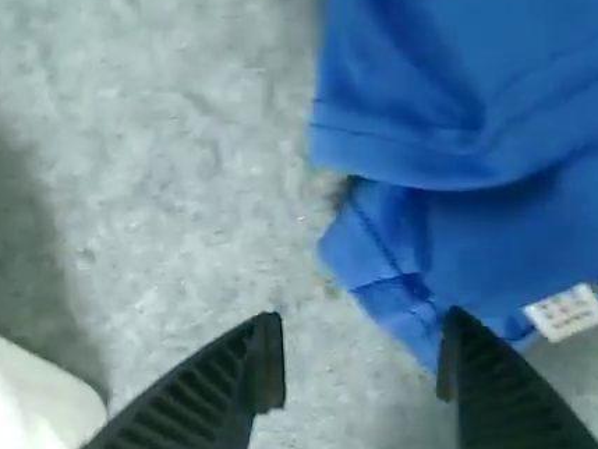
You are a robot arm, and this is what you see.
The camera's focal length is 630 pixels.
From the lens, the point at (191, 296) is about 23 centimeters away.
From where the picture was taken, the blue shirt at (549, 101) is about 16 centimeters away.
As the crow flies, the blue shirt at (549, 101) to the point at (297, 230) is 9 centimeters.
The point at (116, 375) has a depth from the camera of 24 centimeters.
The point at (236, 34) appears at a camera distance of 20 centimeters.
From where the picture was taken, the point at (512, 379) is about 10 centimeters away.
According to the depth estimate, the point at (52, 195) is 22 centimeters from the camera.
